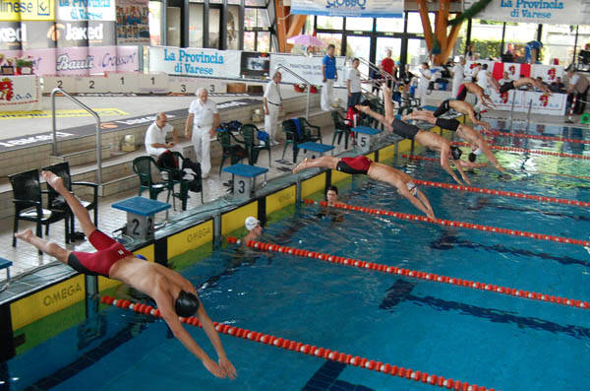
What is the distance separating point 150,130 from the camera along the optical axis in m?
8.23

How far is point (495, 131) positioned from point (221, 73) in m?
7.70

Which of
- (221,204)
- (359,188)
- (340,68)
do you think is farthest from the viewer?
(340,68)

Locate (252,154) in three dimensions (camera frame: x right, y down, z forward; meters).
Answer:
(-0.67, -0.65, 9.80)

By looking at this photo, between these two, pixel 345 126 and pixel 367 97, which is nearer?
pixel 345 126

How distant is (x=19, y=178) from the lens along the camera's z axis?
247 inches

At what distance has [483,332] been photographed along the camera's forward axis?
578cm

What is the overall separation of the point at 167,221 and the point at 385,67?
1277 centimetres

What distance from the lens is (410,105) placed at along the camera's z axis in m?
16.4

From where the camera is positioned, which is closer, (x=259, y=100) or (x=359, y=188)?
(x=359, y=188)

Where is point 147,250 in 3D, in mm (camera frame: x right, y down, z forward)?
(-1513, 567, 6410)

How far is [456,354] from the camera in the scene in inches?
211

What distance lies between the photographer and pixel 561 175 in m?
12.0

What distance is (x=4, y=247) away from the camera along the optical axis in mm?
6340

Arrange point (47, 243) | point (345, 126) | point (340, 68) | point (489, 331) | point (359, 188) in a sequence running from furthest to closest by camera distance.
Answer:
point (340, 68)
point (345, 126)
point (359, 188)
point (489, 331)
point (47, 243)

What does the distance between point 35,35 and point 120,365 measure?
1232 cm

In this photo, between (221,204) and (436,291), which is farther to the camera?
(221,204)

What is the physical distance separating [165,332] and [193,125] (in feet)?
16.0

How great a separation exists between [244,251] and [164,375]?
2.65m

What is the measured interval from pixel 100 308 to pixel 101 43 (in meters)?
12.4

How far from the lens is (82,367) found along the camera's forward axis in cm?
486

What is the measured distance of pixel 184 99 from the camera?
14.3 metres

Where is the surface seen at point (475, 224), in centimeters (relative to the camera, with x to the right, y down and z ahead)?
(256, 41, 885)
